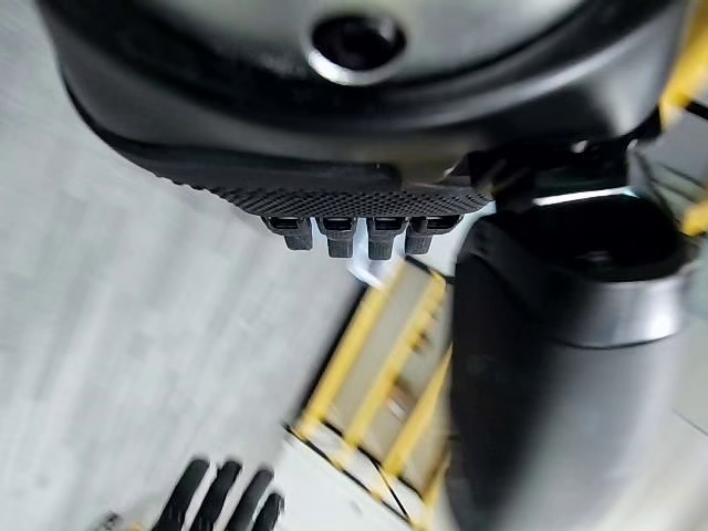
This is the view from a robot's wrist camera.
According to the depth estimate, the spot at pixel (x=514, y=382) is 7.5 cm from the camera.
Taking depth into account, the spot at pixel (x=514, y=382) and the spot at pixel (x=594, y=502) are 4.7 cm apart.
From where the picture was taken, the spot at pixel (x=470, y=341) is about 8.3 cm away.
